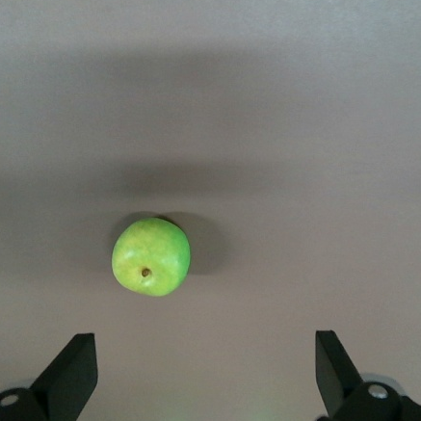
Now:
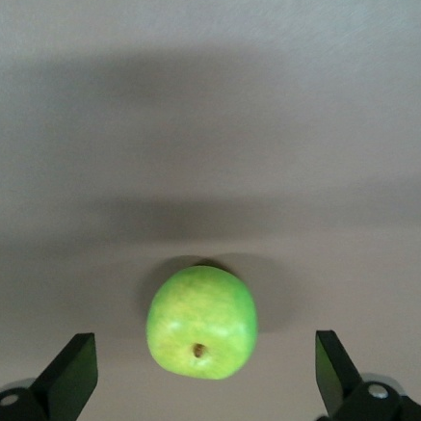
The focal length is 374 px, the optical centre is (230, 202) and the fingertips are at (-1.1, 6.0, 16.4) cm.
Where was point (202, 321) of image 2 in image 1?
[146, 250]
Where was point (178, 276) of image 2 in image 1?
[136, 222]
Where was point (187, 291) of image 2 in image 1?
[139, 230]
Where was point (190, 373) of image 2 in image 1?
[139, 289]
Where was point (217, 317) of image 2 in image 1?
[157, 248]
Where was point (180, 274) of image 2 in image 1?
[137, 221]
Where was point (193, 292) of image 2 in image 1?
[143, 231]
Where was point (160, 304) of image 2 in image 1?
[121, 239]
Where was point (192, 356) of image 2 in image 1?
[140, 276]
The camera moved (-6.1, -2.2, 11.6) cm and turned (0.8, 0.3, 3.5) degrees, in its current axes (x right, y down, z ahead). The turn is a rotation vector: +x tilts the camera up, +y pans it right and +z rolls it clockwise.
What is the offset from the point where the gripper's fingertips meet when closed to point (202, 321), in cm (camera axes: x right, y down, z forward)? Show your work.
Match in image 1: (146, 250)
Lens distortion: small
Without the rotation = (146, 250) rotated by (-0.8, -0.3, -3.5) degrees = (147, 260)
Shift in y = 260 − 321 = -61 px
Pixels from centre = 260 − 202 = 58 px
Depth = (focal length × move down − pixels from centre × move ahead) ÷ shift = (374 × (-2.2) − 58 × 11.6) ÷ (-61) = (-822.8 − 672.8) ÷ (-61) = -1495.6 ÷ (-61) = 24.5 cm
Right of the camera = (x − centre x) × depth ÷ focal length = (202 − 230) × 24.5 ÷ 374 = -1.8 cm
Down from the camera = (y − centre y) × depth ÷ focal length = (321 − 202) × 24.5 ÷ 374 = 7.8 cm
Offset = (right, down, depth) − fingertips = (-1.8, 7.8, 24.5) − (-1.1, 6.0, 16.4) = (-0.7, 1.8, 8.1) cm
Between the fingers? no
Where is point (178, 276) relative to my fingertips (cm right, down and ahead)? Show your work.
Match in image 1: (136, 222)
Lens distortion: small
Without the rotation = (136, 222) rotated by (-0.8, -0.3, -3.5) degrees = (135, 233)
Shift in x = 135 − 178 = -43 px
Pixels from centre = 135 − 230 = -95 px
Depth = (focal length × move right − pixels from centre × move ahead) ÷ shift = (374 × (-6.1) − (-95) × 11.6) ÷ (-43) = (-2281.4 − (-1102)) ÷ (-43) = -1179.4 ÷ (-43) = 27.4 cm
Right of the camera = (x − centre x) × depth ÷ focal length = (178 − 230) × 27.4 ÷ 374 = -3.8 cm
Down from the camera = (y − centre y) × depth ÷ focal length = (276 − 202) × 27.4 ÷ 374 = 5.4 cm
Offset = (right, down, depth) − fingertips = (-3.8, 5.4, 27.4) − (-1.1, 6.0, 16.4) = (-2.7, -0.6, 11.0) cm
Between the fingers? no
